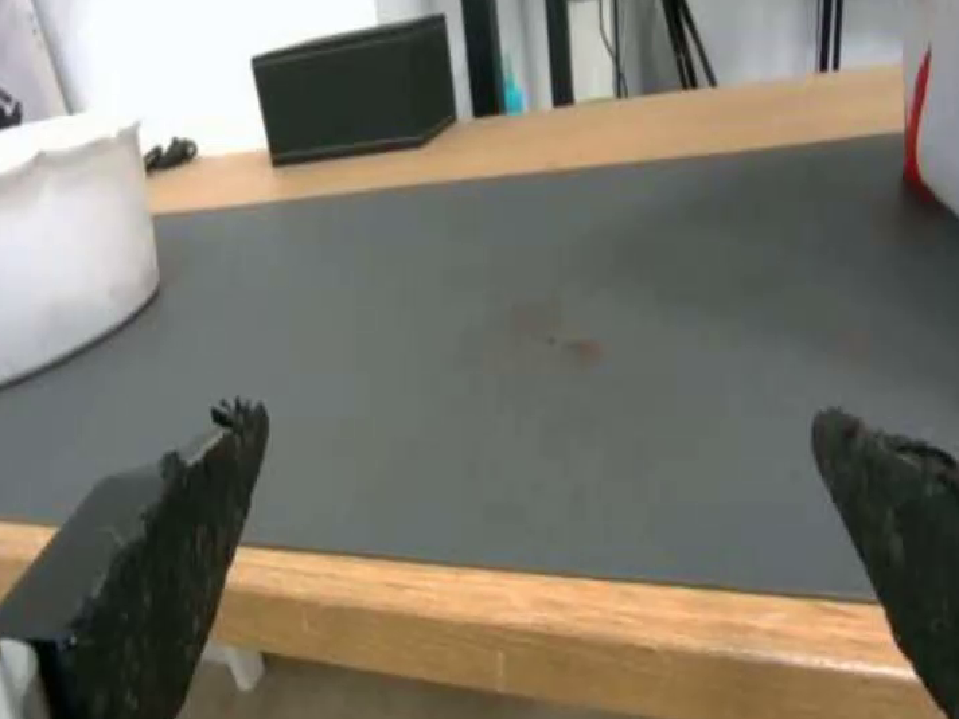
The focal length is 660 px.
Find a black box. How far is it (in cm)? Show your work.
Position in the image: (369, 89)
Edges: (263, 113), (451, 75)
Apparent span = sqrt((451 - 263)**2 + (113 - 75)**2) = 192 px
Actual span ~ 22.6 cm
Depth = focal length * actual span / apparent span = 660 * 22.6 / 192 = 77.7 cm
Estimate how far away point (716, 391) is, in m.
0.275
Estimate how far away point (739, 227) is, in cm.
39.7
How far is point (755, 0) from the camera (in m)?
2.589
